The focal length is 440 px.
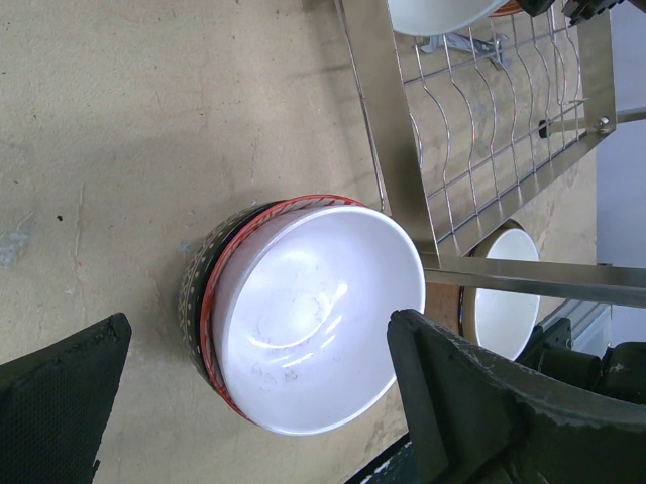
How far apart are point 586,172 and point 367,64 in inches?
22.40

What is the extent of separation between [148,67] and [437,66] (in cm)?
27.6

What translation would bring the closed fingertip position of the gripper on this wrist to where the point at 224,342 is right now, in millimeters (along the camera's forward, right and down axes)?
(22, -20, 13)

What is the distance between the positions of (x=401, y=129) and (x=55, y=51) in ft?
0.610

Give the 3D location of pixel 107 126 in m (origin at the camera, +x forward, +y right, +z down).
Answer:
(0.213, -0.110, -0.059)

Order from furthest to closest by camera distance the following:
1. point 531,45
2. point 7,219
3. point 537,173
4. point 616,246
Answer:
point 616,246 → point 531,45 → point 537,173 → point 7,219

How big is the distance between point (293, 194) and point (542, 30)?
1.435 ft

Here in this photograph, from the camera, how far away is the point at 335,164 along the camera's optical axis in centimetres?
32.4

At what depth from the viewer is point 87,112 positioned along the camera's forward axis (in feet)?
0.675

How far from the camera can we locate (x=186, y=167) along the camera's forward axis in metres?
0.244

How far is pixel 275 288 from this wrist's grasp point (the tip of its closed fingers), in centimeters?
8.2

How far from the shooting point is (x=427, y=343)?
0.126 m

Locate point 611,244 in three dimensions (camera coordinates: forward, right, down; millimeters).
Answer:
(748, 473, 4)

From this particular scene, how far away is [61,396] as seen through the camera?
0.320 feet

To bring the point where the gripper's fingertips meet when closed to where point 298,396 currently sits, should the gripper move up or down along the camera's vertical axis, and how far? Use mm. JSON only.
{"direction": "down", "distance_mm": 54}

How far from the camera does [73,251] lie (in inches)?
8.07

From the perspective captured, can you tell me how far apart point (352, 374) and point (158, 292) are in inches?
4.58

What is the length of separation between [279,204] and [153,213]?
0.269ft

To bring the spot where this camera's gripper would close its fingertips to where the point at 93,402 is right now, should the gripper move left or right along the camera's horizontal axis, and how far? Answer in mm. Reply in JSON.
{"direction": "left", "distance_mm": 44}

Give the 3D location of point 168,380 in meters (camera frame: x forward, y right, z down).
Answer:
(0.244, -0.090, 0.081)

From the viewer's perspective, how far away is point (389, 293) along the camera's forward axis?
237mm

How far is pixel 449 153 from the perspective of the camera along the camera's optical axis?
42.0 centimetres

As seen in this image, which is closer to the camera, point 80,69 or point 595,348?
point 80,69

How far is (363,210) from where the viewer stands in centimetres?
19.3

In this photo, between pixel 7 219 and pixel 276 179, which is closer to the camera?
pixel 7 219

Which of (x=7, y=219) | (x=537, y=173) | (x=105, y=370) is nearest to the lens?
(x=105, y=370)

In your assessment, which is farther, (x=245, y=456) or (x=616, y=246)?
(x=616, y=246)
